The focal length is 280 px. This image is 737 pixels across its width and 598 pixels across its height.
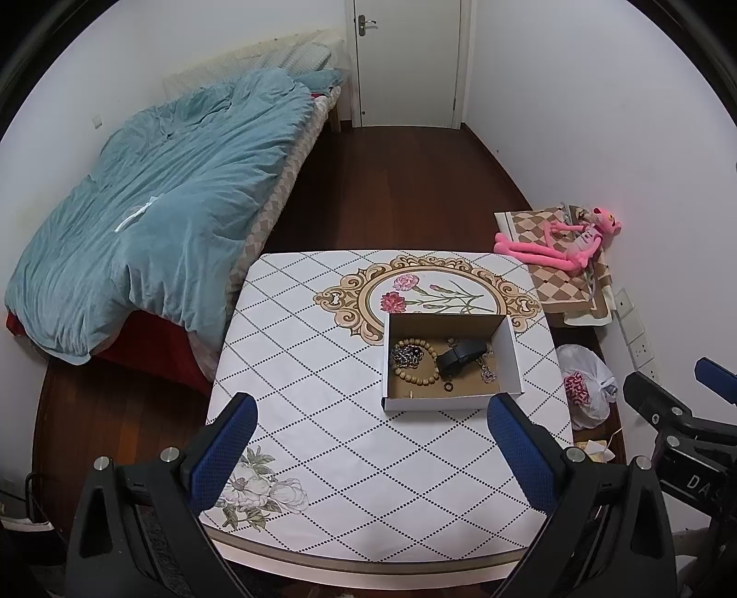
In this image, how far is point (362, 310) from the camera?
1.538 ft

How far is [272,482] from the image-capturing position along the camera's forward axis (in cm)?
31.7

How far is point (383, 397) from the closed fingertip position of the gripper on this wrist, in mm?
196

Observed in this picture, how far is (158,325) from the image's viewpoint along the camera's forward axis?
44.6cm

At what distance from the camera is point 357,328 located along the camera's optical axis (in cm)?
45.0

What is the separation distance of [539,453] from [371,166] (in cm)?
180.7

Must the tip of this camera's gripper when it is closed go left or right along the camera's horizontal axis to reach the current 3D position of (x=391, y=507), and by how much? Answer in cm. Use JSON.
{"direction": "right", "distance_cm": 2.7}

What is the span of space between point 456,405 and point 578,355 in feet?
2.244

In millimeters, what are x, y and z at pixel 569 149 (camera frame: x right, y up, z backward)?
(819, 674, -802)

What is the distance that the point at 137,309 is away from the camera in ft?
1.316

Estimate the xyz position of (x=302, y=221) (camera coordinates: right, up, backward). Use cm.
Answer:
(-32.9, 44.3, -129.9)

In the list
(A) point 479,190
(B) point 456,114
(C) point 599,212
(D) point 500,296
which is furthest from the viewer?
(B) point 456,114

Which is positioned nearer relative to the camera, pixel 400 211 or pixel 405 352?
pixel 405 352

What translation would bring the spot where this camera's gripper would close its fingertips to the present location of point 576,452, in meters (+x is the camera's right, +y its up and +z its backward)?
(0.066, -0.009, 0.067)

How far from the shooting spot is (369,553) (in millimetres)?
262

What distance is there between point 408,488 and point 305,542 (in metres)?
0.157

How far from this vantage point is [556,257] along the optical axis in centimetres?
81.3

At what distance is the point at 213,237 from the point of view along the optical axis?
1.431ft

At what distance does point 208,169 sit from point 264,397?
0.563 m

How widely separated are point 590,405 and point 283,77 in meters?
1.959

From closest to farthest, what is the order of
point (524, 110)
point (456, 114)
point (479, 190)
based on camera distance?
1. point (524, 110)
2. point (479, 190)
3. point (456, 114)

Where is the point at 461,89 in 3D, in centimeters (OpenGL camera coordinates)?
(73.9, 181.7, -167.8)

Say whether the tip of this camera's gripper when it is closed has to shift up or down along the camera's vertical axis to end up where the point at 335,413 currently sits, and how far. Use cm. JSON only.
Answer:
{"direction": "down", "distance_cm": 10.5}

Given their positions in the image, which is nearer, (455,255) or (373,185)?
(455,255)

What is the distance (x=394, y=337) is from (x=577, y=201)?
101.5cm

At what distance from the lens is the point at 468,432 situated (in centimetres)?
35.1

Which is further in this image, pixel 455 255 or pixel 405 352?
pixel 455 255
